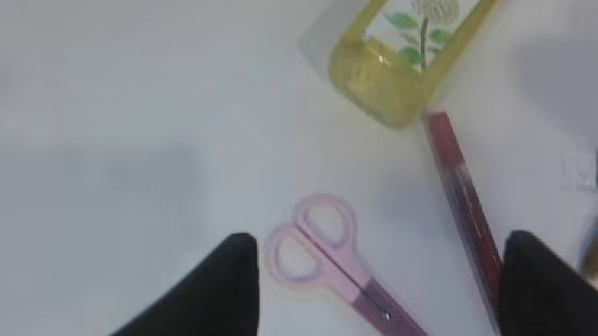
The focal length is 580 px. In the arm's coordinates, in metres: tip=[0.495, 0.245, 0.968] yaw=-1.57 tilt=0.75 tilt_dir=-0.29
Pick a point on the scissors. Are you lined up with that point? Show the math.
Scissors: at (341, 271)
Where the gripper would land if lowered vertically: (273, 307)
Offset right in the picture: about 0.035 m
Offset up in the picture: about 0.019 m
Picture right, in the arm's axes = (cos(yaw), sin(yaw)) = (cos(-1.57), sin(-1.57)) = (0.001, -1.000)
Picture up, in the arm's axes = (-sin(yaw), cos(yaw)) = (1.000, 0.001)
Move = offset right * picture right + offset up * picture up = 0.035 * (0.001, -1.000) + 0.019 * (1.000, 0.001) = (0.019, -0.035) m
New position = tip + move = (0.495, 0.245) + (0.019, -0.035) = (0.514, 0.210) m
Distance to move = sqrt(0.019^2 + (-0.035)^2) = 0.040 m
Lined up (within 0.02 m)? 0.040 >= 0.02, so no
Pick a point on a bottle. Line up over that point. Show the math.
Bottle: at (391, 59)
Where the gripper would land if lowered vertically: (273, 307)
Offset right in the picture: about 0.046 m
Offset up in the picture: about 0.119 m
Picture right, in the arm's axes = (cos(yaw), sin(yaw)) = (cos(-1.57), sin(-1.57)) = (0.001, -1.000)
Picture up, in the arm's axes = (-sin(yaw), cos(yaw)) = (1.000, 0.001)
Move = offset right * picture right + offset up * picture up = 0.046 * (0.001, -1.000) + 0.119 * (1.000, 0.001) = (0.119, -0.046) m
New position = tip + move = (0.495, 0.245) + (0.119, -0.046) = (0.614, 0.199) m
Distance to move = sqrt(0.119^2 + (-0.046)^2) = 0.128 m
Lined up before moving (within 0.02 m)? 0.128 >= 0.02, so no
